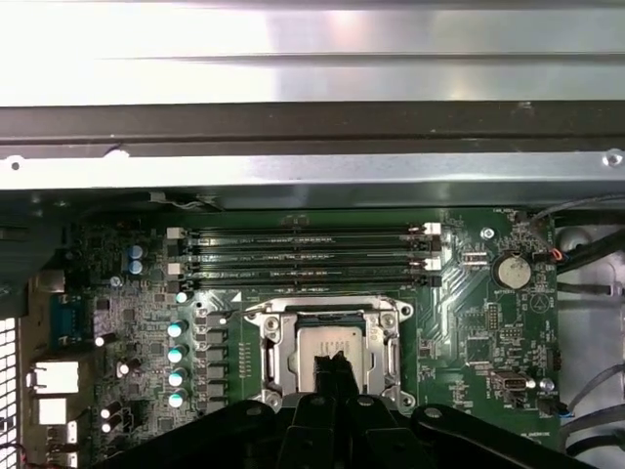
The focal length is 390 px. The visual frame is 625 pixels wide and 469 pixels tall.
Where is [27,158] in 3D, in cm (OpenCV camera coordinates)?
(-6.4, -1.9, 8.7)

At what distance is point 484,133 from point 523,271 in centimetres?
17.5

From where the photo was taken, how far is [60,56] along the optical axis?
0.847 feet

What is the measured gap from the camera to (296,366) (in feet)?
0.747

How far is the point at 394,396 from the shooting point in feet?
0.755

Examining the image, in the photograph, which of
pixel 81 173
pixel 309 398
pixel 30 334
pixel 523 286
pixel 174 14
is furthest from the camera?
pixel 174 14

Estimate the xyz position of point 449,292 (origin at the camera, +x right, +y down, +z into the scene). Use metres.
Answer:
(0.085, 0.031, 0.237)

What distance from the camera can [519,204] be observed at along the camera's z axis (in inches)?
9.14

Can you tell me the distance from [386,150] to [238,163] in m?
0.034

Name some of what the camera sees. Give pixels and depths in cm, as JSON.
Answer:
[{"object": "cover", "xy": [273, 343], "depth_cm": 23.3}, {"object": "cpu", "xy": [328, 345], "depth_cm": 22.7}]

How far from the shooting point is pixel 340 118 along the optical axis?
3.42 inches

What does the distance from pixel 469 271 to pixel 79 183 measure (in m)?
0.215

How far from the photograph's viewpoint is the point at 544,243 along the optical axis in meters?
0.233

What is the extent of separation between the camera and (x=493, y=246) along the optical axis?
23.8cm

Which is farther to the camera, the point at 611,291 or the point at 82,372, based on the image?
the point at 611,291

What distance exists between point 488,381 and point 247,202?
0.601 ft

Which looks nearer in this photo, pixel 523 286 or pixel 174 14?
pixel 523 286

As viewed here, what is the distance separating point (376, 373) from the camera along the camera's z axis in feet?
0.748
